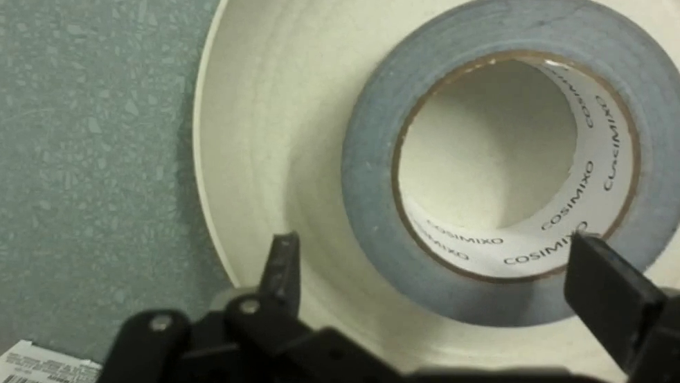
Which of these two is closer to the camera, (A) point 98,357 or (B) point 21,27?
(B) point 21,27

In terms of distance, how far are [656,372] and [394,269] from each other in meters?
0.095

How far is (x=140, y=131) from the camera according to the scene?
0.243 metres

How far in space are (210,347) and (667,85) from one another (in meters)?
0.148

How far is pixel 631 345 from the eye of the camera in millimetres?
128

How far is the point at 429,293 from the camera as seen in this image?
178 mm

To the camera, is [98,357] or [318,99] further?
[98,357]

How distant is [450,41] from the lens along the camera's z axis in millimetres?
150

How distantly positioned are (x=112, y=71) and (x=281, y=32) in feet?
0.284

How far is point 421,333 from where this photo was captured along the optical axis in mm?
252

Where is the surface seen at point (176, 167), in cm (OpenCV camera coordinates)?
(-8.0, -1.2, 24.7)

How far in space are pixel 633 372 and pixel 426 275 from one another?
8.9 centimetres

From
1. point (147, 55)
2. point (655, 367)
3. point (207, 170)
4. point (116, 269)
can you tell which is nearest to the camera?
point (655, 367)

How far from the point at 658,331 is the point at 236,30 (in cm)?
16.9

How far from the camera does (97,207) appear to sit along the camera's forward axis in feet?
0.840

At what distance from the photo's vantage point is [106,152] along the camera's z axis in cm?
24.8

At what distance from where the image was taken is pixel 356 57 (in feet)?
0.722

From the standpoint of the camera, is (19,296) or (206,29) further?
(19,296)

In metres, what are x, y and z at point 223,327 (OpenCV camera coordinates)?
(-0.026, 0.031, 0.114)

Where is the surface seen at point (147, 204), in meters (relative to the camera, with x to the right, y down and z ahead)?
(-0.096, 0.007, 0.254)

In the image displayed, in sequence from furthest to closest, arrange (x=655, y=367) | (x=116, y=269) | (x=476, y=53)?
(x=116, y=269), (x=476, y=53), (x=655, y=367)

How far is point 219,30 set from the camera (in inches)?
7.64
